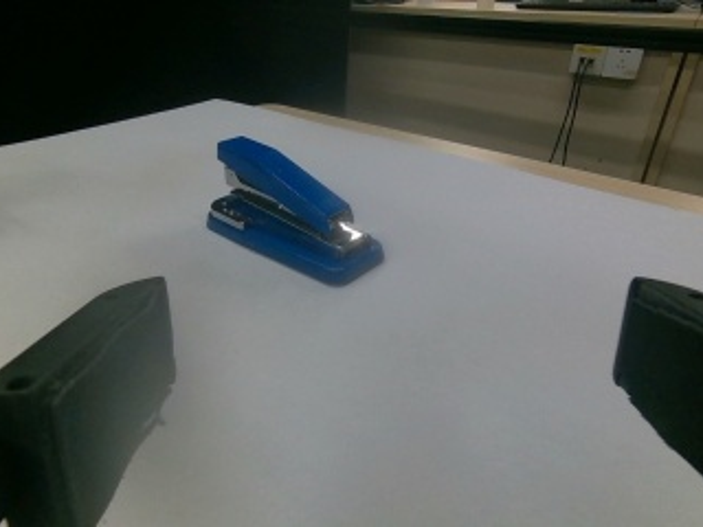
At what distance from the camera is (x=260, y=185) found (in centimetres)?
31.5

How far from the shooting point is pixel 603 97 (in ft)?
4.406

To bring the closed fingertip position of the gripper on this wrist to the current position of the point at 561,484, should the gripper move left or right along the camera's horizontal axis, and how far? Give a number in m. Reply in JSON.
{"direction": "right", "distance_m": 0.068}

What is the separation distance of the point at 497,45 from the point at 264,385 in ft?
4.837

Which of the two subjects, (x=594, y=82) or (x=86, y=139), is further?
(x=594, y=82)

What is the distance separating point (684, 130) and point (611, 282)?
1.288 metres

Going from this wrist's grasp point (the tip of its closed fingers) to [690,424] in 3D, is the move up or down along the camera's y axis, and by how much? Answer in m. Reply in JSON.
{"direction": "down", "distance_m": 0.018}

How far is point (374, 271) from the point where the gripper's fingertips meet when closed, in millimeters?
185

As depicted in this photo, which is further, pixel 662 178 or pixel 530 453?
pixel 662 178

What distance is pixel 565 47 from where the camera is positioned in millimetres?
1330

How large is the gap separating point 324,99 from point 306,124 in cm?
85.8

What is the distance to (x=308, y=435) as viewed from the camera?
0.628 feet

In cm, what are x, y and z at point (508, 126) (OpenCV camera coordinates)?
(49.4, -43.2, 150.1)

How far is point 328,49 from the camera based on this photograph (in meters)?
1.334

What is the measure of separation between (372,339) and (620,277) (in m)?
0.162

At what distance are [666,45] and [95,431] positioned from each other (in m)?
1.432

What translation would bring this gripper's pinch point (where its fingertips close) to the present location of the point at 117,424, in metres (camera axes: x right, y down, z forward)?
(-0.043, 0.018, -0.042)

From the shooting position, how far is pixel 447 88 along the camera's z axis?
1.554m

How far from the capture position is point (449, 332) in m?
0.246

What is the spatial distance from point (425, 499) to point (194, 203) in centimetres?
29.8

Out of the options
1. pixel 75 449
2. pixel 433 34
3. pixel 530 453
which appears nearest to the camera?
pixel 75 449

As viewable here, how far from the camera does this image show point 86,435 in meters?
0.063

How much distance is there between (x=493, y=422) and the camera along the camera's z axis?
19.7 cm

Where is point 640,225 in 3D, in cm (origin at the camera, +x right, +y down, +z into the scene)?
(21.0, -2.8, 34.7)

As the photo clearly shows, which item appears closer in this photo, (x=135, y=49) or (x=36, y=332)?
(x=36, y=332)

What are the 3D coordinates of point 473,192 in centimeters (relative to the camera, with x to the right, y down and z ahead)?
(10.2, -6.0, 40.2)

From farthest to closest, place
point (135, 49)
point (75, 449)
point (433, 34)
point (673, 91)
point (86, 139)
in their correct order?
point (433, 34) → point (673, 91) → point (135, 49) → point (86, 139) → point (75, 449)
